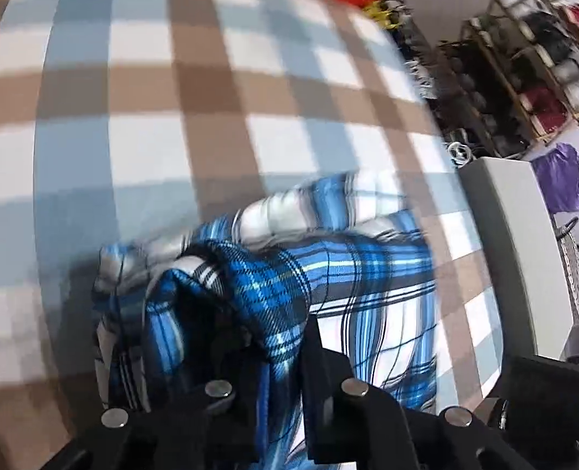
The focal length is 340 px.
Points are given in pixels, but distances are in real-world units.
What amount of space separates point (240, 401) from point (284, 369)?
2.2cm

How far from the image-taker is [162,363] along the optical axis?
0.097m

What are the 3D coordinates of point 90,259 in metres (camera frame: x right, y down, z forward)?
(-0.106, 0.013, 0.156)

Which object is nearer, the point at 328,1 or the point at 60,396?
the point at 60,396

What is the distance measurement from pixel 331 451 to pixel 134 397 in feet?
0.293

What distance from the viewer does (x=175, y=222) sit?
0.185 meters

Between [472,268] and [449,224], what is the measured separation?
56 millimetres

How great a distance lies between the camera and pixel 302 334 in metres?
0.103

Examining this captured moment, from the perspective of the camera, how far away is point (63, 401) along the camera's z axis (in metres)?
0.125

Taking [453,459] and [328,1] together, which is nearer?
[453,459]

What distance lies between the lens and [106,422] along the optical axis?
0.193 ft

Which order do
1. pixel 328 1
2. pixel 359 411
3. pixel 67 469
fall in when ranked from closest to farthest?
pixel 67 469 → pixel 359 411 → pixel 328 1

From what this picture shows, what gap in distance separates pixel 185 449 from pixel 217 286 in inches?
2.11

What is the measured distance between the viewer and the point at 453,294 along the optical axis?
11.41 inches

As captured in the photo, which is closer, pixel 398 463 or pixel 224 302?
pixel 398 463

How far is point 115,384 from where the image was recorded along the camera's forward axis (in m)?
0.114

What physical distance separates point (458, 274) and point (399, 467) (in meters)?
0.295

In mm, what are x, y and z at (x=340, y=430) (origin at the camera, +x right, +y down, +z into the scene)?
(12, 44, 66)

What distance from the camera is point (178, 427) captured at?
0.061 meters

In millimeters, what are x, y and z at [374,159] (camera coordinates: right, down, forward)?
(75, -67, 285)

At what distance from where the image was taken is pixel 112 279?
13.3 centimetres

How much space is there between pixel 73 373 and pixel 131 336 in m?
0.060

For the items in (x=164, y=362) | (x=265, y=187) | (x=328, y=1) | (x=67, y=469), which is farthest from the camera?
(x=328, y=1)
